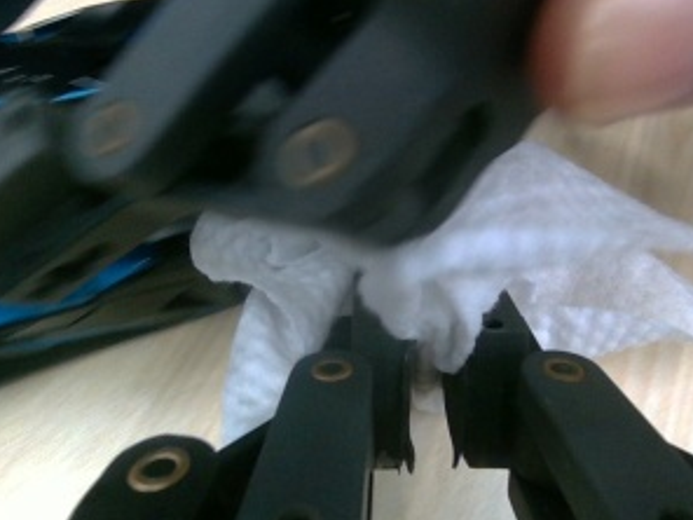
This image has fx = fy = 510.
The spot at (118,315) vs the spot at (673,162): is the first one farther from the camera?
No

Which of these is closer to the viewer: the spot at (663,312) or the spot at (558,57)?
The spot at (558,57)

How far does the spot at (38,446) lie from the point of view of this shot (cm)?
9.6 cm

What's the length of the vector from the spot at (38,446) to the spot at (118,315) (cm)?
2.9 cm

